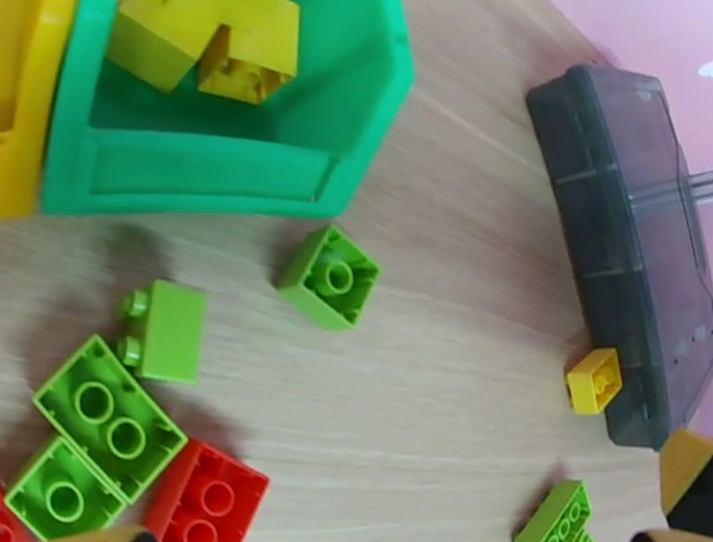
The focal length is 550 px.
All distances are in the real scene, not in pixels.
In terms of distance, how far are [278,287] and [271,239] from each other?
2.2 centimetres

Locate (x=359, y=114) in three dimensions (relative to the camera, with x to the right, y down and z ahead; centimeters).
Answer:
(0.1, -5.8, 19.7)

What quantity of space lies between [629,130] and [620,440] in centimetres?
24.2

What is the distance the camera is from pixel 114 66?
0.631 ft

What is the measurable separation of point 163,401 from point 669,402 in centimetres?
34.3

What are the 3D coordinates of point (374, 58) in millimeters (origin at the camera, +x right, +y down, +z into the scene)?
(6, -79, 192)

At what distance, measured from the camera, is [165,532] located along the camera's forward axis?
0.17 meters

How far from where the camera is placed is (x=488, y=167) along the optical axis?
337 millimetres

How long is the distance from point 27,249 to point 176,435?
8.6 centimetres

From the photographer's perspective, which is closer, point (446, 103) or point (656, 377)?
point (446, 103)

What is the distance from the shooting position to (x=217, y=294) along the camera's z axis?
0.21m

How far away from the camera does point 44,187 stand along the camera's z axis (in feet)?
0.46

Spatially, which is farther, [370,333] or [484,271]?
[484,271]

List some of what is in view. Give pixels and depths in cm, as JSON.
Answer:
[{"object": "green bin", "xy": [217, 174], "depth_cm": 17.8}, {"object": "desk", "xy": [411, 414], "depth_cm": 26.7}, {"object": "lone green brick", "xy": [328, 276], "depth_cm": 23.2}]

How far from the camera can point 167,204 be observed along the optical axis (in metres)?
0.17

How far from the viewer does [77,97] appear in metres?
0.13

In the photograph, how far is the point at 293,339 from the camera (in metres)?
0.23
